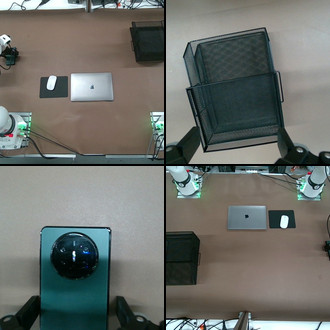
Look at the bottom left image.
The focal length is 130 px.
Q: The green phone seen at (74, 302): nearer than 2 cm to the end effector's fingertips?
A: no
